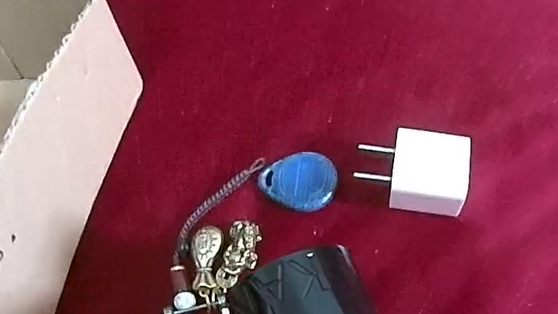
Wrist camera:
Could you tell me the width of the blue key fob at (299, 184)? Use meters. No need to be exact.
roughly 0.03 meters

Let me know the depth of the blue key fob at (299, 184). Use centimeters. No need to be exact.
Depth: 20 centimeters.

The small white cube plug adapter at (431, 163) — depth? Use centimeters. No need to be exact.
17 centimeters.

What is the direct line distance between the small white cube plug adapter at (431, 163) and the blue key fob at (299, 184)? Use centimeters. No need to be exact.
Somewhere around 6 centimeters.

